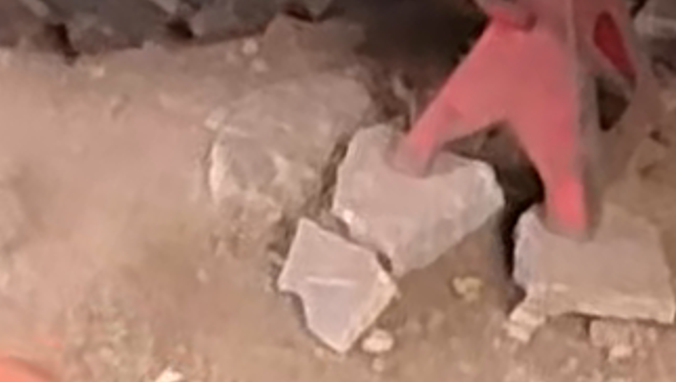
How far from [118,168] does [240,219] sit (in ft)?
0.443

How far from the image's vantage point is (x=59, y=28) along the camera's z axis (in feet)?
4.519

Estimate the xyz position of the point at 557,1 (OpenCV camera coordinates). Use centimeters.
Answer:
(15.3, -13.3, 115.8)

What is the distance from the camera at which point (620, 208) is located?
1.237 meters

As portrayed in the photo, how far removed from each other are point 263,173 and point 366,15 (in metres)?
0.227

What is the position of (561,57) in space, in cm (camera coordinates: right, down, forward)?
(15.8, -9.4, 117.4)

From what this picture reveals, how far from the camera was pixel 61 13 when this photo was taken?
134.0cm

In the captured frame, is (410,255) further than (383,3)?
No

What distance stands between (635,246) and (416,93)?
0.878 ft

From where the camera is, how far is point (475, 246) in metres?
1.228

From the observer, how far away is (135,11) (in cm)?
134.2

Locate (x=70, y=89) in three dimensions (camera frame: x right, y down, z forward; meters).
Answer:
(-0.228, -0.087, 1.435)

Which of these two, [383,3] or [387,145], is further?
[383,3]

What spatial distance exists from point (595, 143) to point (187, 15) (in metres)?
0.356

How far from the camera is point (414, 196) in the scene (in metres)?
1.224

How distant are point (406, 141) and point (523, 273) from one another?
0.146 meters

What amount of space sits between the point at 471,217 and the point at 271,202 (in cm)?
17.8

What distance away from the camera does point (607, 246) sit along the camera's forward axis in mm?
1188

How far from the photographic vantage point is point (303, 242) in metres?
1.228

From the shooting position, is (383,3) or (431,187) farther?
(383,3)

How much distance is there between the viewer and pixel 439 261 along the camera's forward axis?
1.219 metres
